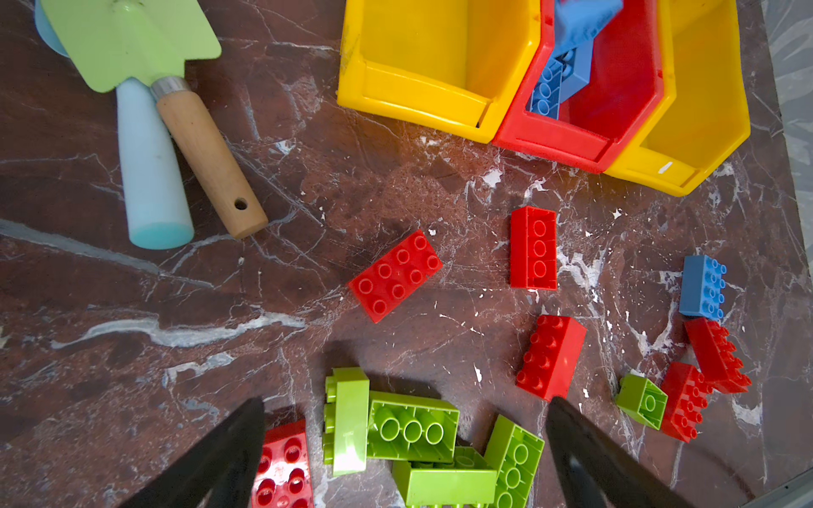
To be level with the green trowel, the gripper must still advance 5.1 inches.
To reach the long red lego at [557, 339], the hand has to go right.
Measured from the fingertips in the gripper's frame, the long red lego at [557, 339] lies 4.9 inches to the right, 2.9 inches down and 4.4 inches forward.
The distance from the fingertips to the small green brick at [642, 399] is 11.2 inches.
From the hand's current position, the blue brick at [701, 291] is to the right.
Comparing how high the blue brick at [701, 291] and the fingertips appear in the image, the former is higher.
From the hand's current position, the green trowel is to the left.
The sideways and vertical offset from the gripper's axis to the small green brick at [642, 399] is 8.6 inches to the right and 5.6 inches down.
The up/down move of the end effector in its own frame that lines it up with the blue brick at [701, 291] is 3.4 inches down.
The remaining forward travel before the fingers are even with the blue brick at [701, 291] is 7.6 inches.
